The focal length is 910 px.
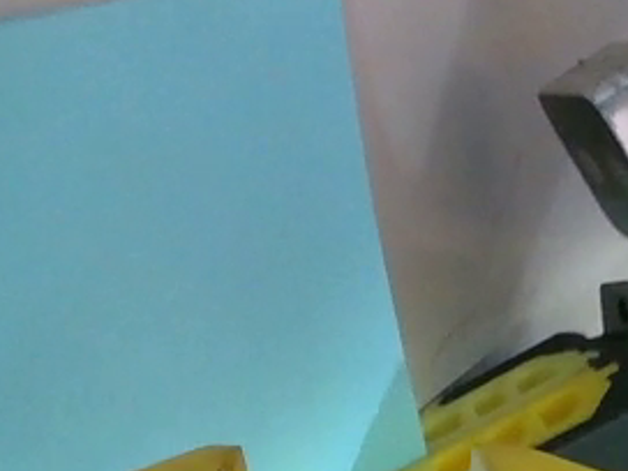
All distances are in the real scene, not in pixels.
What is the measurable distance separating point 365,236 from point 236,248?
0.038 m

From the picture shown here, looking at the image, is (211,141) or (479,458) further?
(211,141)

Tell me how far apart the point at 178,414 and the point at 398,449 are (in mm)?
63

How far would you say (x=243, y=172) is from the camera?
6.54 inches

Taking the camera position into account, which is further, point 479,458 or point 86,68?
point 86,68

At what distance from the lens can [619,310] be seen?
9.13 inches

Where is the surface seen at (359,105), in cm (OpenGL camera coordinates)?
(1.0, 2.8, -19.0)

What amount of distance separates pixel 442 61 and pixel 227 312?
0.084 meters

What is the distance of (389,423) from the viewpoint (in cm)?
20.7

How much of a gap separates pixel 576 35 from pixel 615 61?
88 mm

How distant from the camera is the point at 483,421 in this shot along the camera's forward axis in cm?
20.2

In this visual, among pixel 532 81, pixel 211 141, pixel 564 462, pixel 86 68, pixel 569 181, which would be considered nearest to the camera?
pixel 564 462

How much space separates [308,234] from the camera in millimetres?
183

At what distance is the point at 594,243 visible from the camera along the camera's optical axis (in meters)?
0.289

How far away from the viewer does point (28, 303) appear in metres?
0.137

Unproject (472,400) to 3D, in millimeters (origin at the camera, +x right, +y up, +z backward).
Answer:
(37, -38, -214)

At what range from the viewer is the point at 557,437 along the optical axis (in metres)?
0.178

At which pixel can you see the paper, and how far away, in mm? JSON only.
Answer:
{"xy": [123, 222], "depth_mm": 147}
